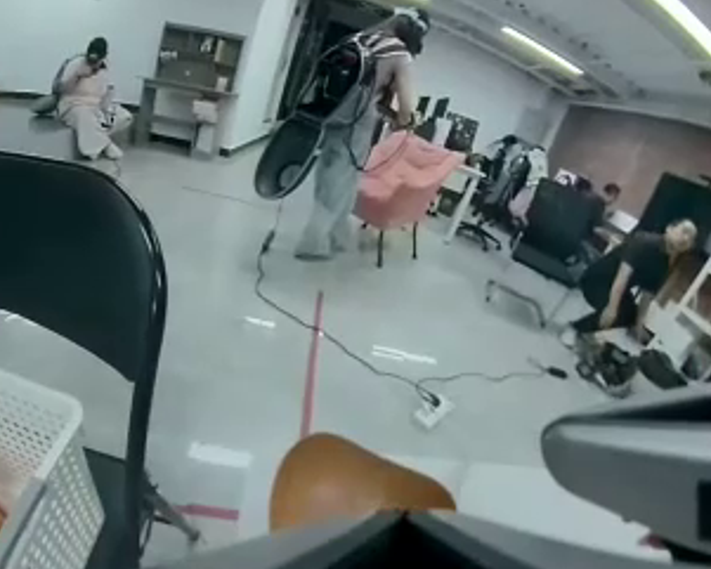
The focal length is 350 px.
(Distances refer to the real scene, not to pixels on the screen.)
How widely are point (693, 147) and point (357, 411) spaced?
4790 mm

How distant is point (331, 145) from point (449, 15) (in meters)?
4.262

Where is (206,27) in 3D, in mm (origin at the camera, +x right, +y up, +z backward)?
(-1529, 2616, -3185)

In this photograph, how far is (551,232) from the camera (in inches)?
94.92

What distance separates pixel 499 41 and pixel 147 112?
4.789 m

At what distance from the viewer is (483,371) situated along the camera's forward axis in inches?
64.04

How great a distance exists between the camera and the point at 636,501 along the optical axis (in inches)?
2.87

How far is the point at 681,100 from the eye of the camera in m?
3.249

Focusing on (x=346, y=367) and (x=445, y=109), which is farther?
(x=445, y=109)

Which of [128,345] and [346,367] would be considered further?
[346,367]

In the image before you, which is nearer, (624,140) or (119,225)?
(119,225)

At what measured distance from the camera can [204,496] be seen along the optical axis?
0.780 meters

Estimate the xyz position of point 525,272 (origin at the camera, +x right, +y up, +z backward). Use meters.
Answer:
(1.761, 0.155, -3.468)

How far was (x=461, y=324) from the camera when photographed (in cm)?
199.8

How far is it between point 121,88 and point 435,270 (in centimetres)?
371.9

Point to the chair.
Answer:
[20,249]

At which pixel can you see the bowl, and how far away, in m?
(343, 482), 0.434 m

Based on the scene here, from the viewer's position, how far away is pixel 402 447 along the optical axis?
109.7 cm

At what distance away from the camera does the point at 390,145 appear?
8.795 ft
